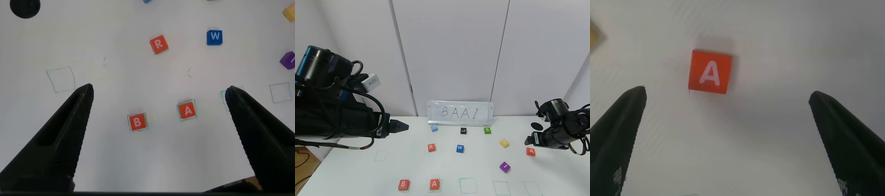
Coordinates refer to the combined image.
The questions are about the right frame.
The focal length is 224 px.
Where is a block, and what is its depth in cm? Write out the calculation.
Location: (711, 72)
Endpoints: (690, 69), (730, 74)
Size in pixels = sqrt((730 - 690)^2 + (74 - 69)^2) = 40 px
Real size: about 3.0 cm
Distance from the camera = focal length * real size / size in pixels = 224 * 3.0 / 40 = 16.8 cm
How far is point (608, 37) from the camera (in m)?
0.173
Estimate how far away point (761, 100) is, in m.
0.191
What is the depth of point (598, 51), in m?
0.176
